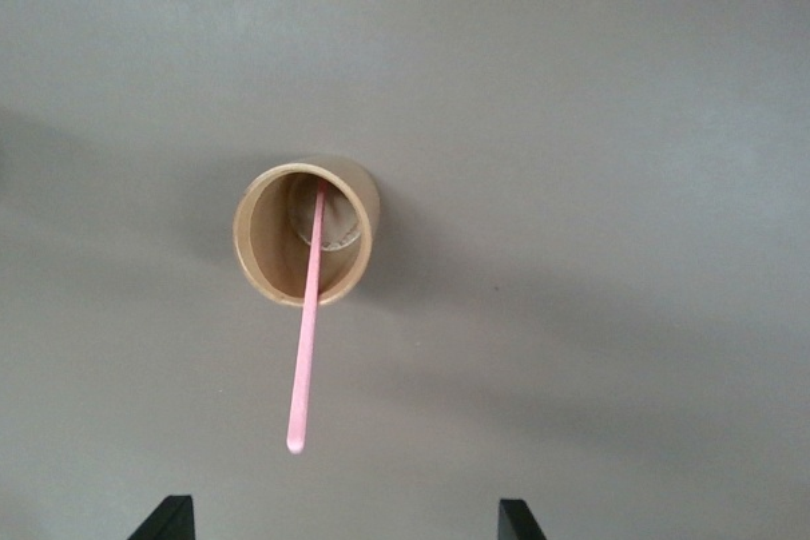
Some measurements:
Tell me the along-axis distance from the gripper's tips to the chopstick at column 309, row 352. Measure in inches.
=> Roughly 4.7 in ahead of the tips.
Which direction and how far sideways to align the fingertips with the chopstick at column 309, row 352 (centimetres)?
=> Looks like 2.9 cm left.
